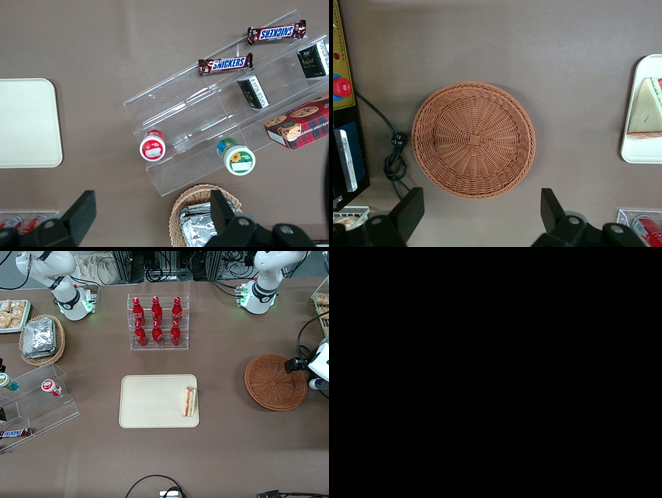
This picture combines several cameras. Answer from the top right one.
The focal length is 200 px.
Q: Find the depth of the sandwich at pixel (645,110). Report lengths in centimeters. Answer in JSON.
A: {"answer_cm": 44.7}
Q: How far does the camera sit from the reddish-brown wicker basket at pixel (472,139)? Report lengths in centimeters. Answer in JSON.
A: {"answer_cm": 50.9}
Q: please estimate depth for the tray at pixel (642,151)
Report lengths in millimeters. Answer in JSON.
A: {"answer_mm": 510}
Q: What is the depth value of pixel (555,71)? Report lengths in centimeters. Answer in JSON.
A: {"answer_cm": 47.2}
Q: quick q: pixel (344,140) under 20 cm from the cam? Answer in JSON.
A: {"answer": false}
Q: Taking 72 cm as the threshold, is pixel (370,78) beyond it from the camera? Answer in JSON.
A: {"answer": false}
